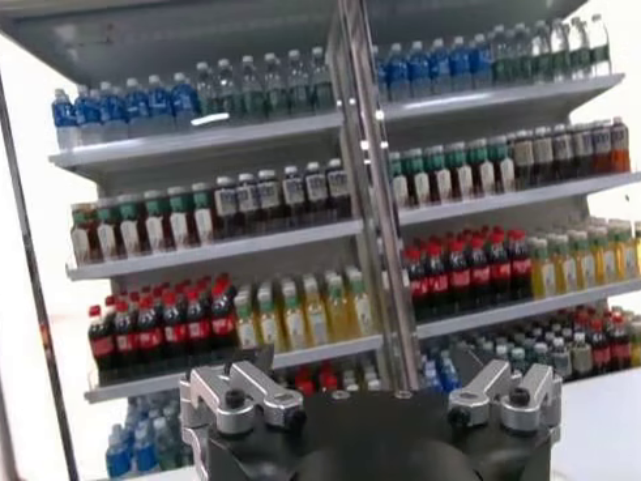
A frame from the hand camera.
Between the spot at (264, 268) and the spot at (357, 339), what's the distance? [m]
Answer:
0.475
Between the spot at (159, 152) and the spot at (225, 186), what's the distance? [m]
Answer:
0.211
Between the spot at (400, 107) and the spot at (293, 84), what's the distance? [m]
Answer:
0.342
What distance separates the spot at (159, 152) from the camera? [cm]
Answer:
128.8
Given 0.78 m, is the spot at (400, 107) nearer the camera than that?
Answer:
Nope
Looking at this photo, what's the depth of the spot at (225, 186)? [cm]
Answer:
131.4
